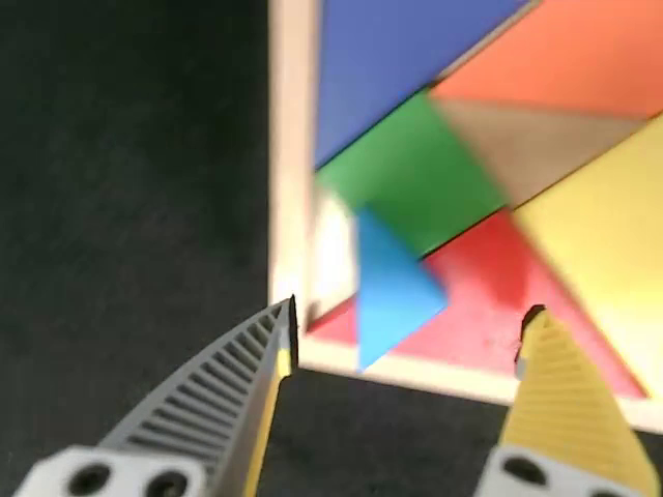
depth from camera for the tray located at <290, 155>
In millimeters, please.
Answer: The depth is 146mm.
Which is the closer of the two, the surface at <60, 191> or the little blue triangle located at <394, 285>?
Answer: The little blue triangle located at <394, 285>, by the look of it.
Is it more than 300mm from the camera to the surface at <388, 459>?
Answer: No.
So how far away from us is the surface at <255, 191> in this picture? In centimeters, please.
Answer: The surface at <255, 191> sits about 15.6cm away.
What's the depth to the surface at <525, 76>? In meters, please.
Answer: 0.124m or so.
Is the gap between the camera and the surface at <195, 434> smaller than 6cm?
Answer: No.
